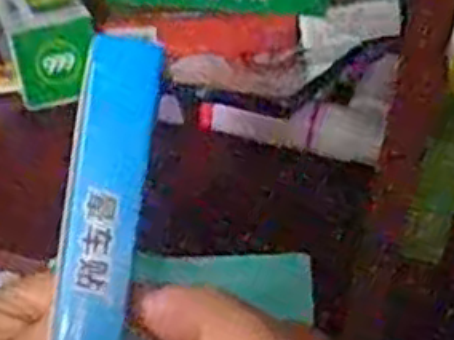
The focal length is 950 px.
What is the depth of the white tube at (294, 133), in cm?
60.9
